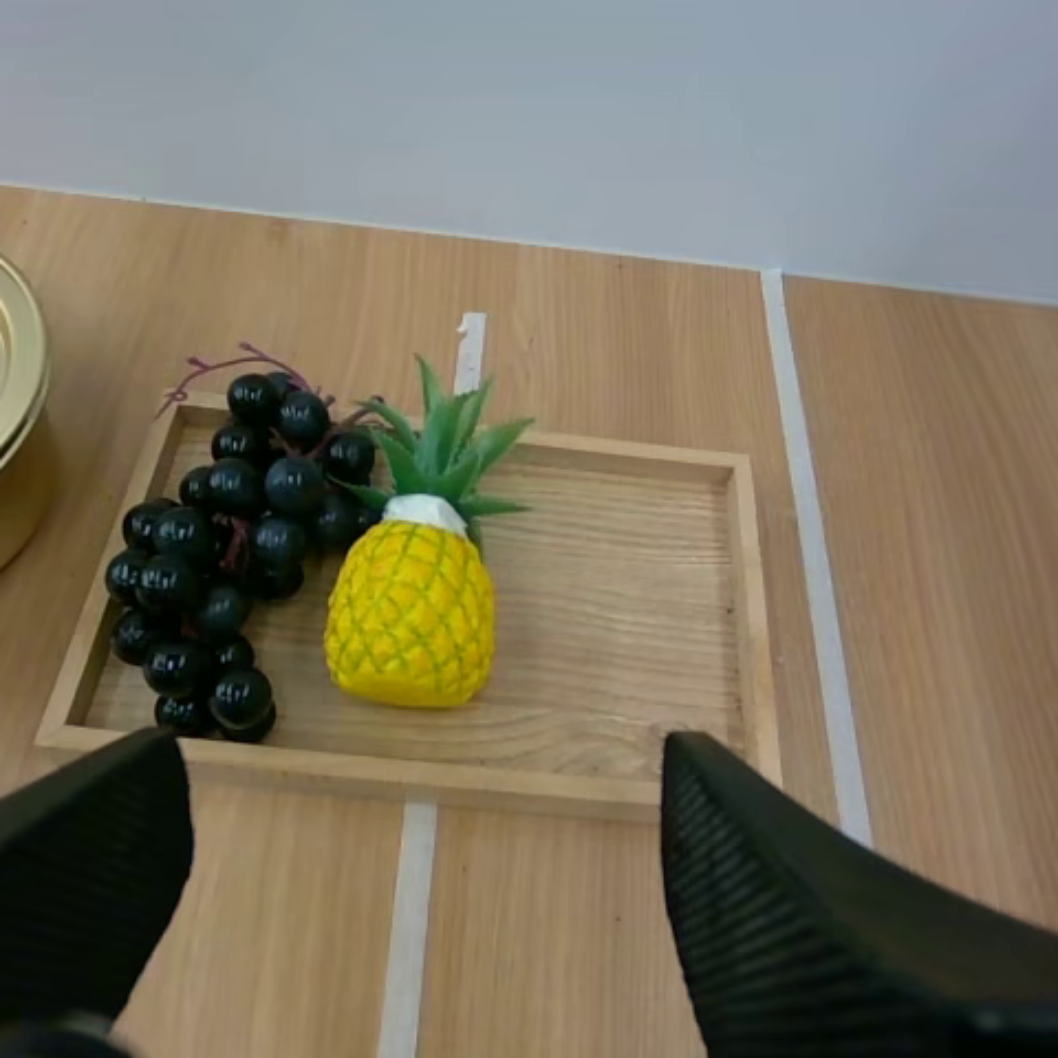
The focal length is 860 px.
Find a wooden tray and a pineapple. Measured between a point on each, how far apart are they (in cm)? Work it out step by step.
Wooden tray: pixel (631, 600), depth ~ 35.6 cm
Pineapple: pixel (411, 629), depth ~ 28.1 cm
Difference in the image plane ~ 8.2 cm
Depth difference = 35.6 - 28.1 = 7.5 cm
Distance = sqrt(difference in the image plane**2 + depth difference**2) = sqrt(8.2**2 + 7.5**2) = 11.1 cm
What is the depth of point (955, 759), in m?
0.343
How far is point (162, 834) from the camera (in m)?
0.108
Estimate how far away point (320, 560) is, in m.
0.350
